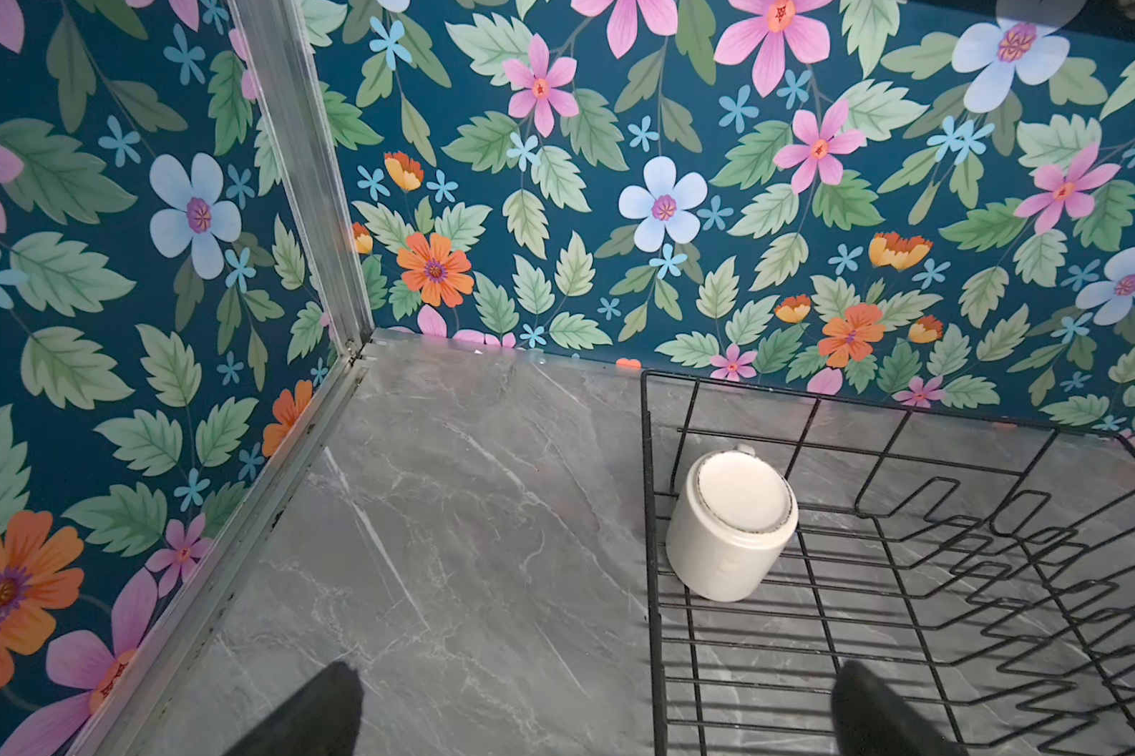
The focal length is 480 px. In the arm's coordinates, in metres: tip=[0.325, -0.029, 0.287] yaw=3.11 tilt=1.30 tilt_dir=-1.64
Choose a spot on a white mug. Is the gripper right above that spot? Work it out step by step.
White mug: pixel (734, 526)
Going straight down, the gripper lands: below the image
Offset right in the image ~ 0.115 m
Offset up in the image ~ 0.162 m
Image right, in the arm's axes = (cos(yaw), sin(yaw)) = (cos(3.11), sin(3.11)) = (-1.000, 0.032)
Image up, in the arm's axes = (-sin(yaw), cos(yaw)) = (-0.032, -1.000)
Move = offset right * image right + offset up * image up = 0.115 * (-1.000, 0.032) + 0.162 * (-0.032, -1.000) = (-0.120, -0.158) m
Goal = tip + move = (0.325, -0.029) + (-0.120, -0.158) = (0.205, -0.187) m
Length of the move = sqrt((-0.120)**2 + (-0.158)**2) = 0.198 m
Lined up (within 0.02 m)? 0.198 >= 0.02, so no
